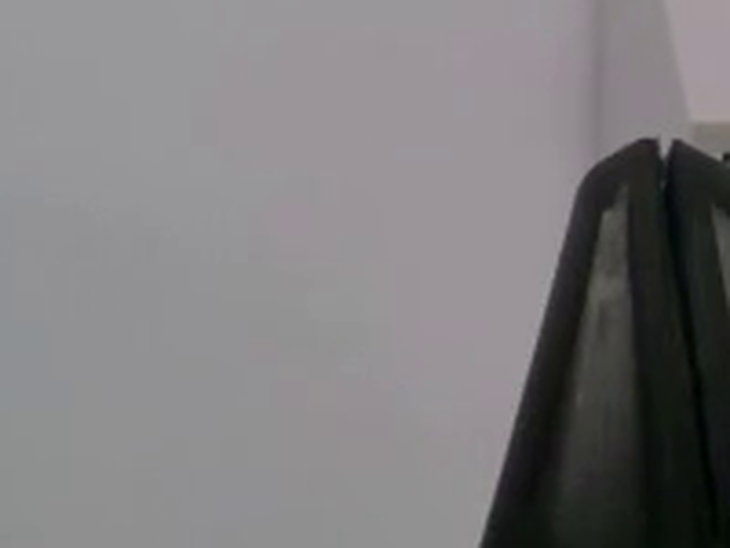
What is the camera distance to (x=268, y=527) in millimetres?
748

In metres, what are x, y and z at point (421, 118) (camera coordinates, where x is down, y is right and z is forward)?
(-0.071, 0.027, 0.549)

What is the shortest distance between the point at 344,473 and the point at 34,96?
0.28 metres

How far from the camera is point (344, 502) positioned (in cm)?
72.9

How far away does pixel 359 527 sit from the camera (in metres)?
0.74

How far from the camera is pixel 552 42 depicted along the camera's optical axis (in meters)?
0.52

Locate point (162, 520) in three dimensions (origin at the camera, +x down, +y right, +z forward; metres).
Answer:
(0.147, -0.117, 0.750)

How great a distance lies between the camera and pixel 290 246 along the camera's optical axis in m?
0.60

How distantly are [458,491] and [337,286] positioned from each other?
0.17 meters

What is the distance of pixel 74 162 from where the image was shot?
582 mm

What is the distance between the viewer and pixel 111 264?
0.62 m

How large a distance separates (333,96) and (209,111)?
57mm

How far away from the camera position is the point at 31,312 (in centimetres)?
64.6

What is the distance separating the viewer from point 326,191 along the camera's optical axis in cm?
58.0

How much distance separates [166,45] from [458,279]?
182mm

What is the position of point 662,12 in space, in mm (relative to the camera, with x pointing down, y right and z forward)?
(-66, 75, 293)

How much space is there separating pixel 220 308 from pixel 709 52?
397 mm
